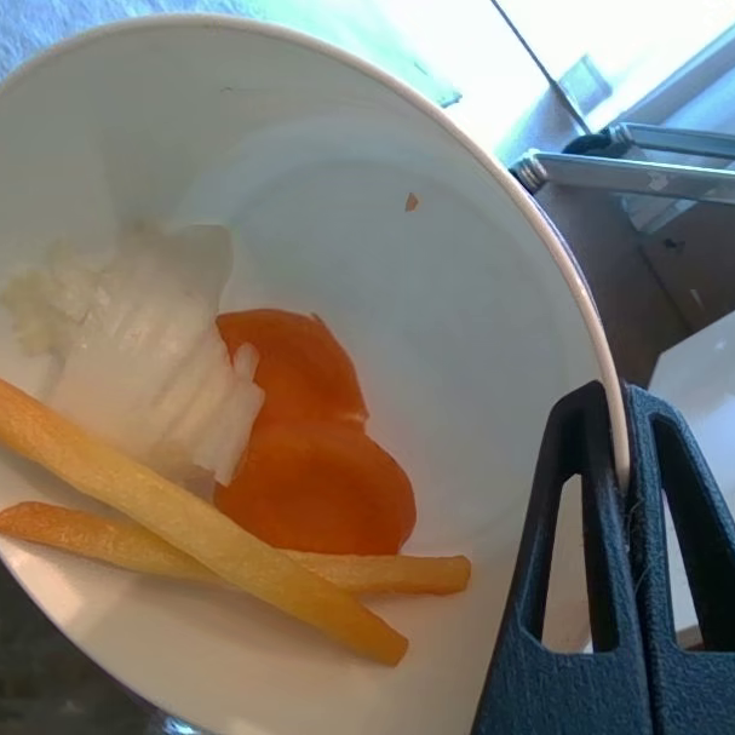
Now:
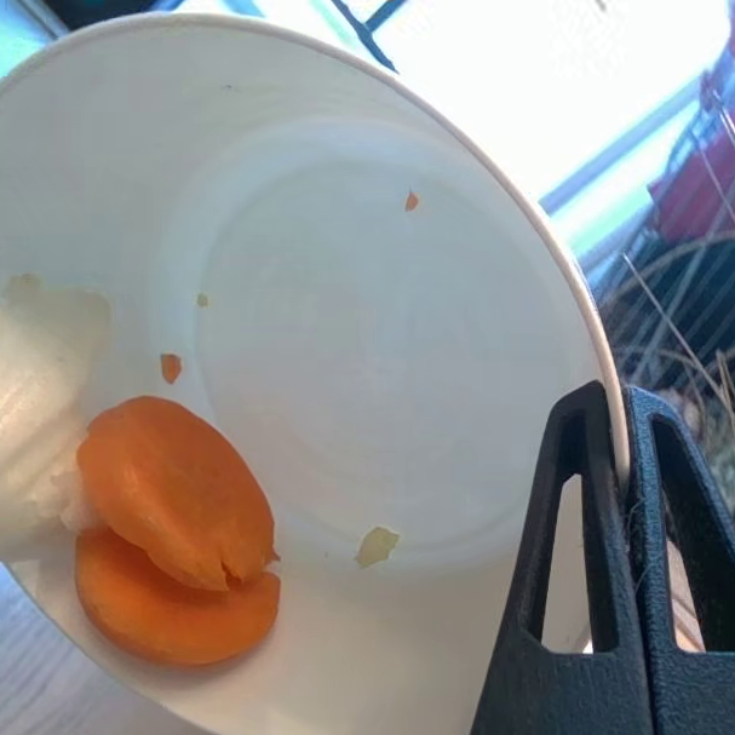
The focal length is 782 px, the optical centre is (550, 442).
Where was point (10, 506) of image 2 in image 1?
moved
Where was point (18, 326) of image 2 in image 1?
moved
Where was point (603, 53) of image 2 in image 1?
out of view
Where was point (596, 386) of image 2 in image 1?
on the gripper
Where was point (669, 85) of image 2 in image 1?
out of view
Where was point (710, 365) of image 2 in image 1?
out of view
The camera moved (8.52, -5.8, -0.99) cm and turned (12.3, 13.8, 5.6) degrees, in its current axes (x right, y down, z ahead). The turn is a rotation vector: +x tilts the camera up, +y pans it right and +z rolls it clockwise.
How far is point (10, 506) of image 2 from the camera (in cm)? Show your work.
Same point in image 1: it moved, so can't triangulate
Depth by eye ≈ 14.2 cm
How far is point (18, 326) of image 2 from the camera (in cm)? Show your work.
Same point in image 1: it moved, so can't triangulate
Depth by eye ≈ 14.1 cm
